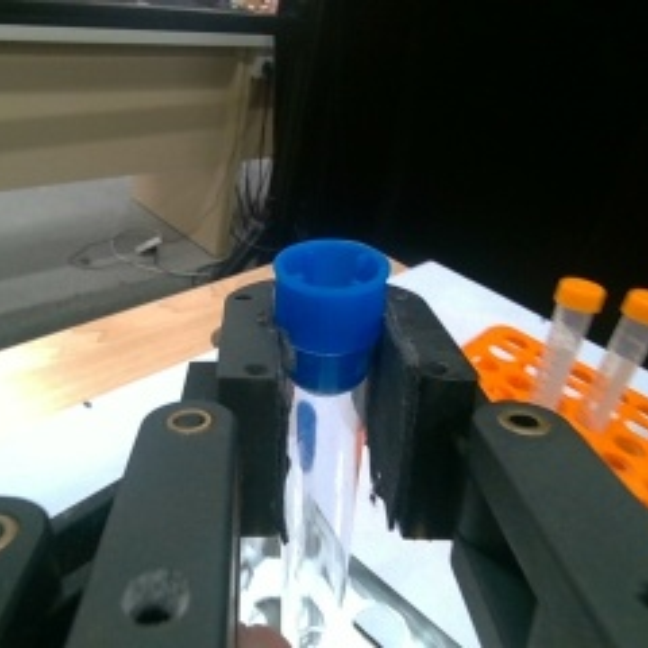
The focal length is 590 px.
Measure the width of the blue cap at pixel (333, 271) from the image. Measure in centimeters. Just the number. 1.7
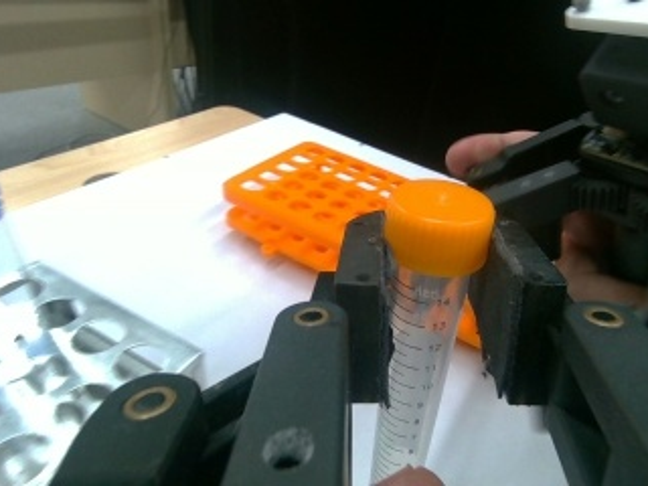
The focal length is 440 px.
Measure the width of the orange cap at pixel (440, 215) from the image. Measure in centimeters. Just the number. 2.2
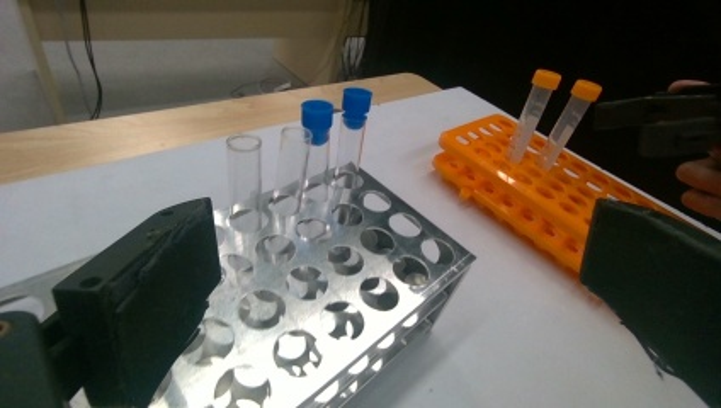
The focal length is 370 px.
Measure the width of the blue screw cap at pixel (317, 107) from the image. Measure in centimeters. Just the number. 1.5
